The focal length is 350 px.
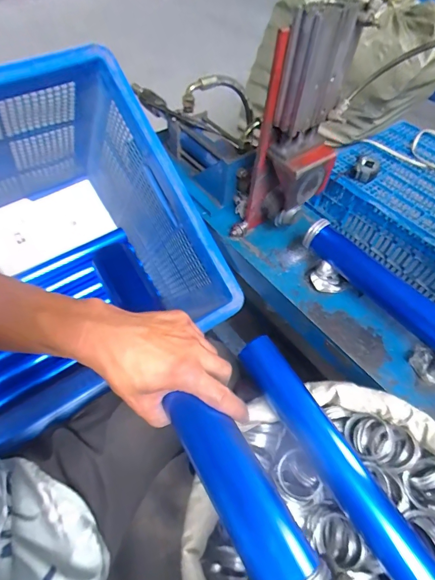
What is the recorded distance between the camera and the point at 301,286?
0.611 metres

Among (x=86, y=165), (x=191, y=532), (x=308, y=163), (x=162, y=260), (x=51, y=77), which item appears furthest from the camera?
(x=86, y=165)

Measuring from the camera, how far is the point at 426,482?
0.446 meters

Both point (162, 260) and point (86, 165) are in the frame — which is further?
point (86, 165)

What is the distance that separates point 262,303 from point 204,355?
0.716 m

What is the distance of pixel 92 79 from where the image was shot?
0.718m

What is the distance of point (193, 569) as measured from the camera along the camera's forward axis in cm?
35.1

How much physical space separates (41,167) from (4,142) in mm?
166

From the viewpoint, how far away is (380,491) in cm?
45.1

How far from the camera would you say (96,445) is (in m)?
0.458

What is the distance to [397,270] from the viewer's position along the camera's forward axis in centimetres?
99.7

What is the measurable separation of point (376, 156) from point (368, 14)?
73.1 centimetres

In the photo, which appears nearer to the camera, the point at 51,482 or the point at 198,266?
the point at 51,482

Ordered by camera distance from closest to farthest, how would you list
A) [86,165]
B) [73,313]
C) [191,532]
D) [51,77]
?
[73,313], [191,532], [51,77], [86,165]

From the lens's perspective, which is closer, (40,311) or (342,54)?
(40,311)

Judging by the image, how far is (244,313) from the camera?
3.492 ft

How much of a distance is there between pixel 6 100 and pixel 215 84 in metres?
0.419

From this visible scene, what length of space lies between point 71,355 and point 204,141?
22.35 inches

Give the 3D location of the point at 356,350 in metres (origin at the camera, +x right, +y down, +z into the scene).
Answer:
(0.215, 0.094, 0.547)

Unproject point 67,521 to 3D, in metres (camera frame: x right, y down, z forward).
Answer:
(-0.184, 0.284, 0.416)

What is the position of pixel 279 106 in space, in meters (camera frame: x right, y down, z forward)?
(0.083, -0.245, 0.479)

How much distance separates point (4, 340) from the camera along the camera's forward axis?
296 millimetres

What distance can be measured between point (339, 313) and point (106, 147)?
706 millimetres
